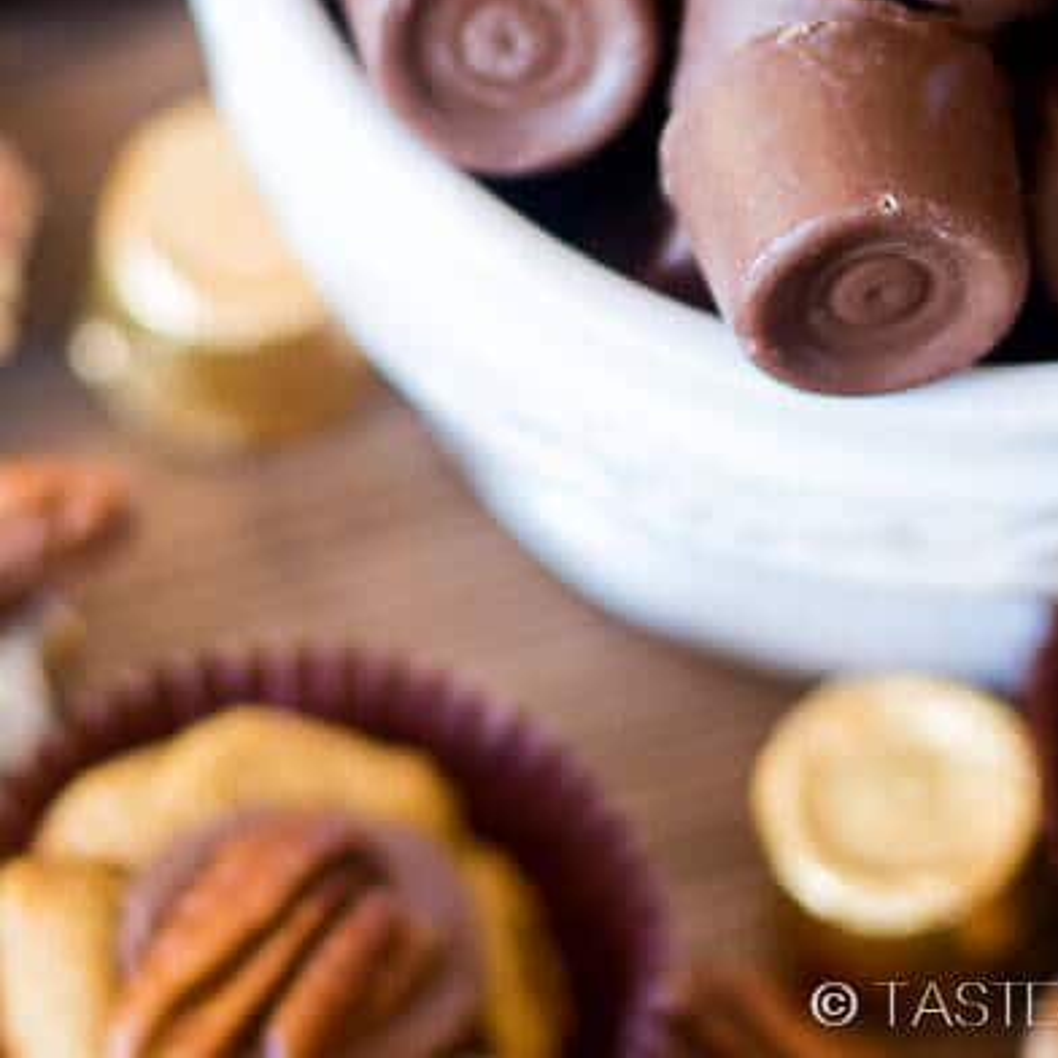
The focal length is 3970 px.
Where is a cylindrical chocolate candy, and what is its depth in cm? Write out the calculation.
Pixel: (854, 198)
Endpoints: (797, 25), (916, 384)
Size in pixels = √((916 - 797)² + (384 - 25)²) = 378 px
Physical size ≈ 2.2 cm
Distance from the camera = focal length × physical size / size in pixels = 3970 × 2.2 / 378 = 23.1 cm
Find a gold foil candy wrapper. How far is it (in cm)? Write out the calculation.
Pixel: (203, 300)
Endpoints: (138, 130), (260, 441)
Size in pixels = √((260 - 138)² + (441 - 130)²) = 334 px
Physical size ≈ 2.5 cm
Distance from the camera = focal length × physical size / size in pixels = 3970 × 2.5 / 334 = 29.7 cm
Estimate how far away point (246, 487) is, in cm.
29.8
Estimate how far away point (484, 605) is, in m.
0.293
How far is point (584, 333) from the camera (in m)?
0.233
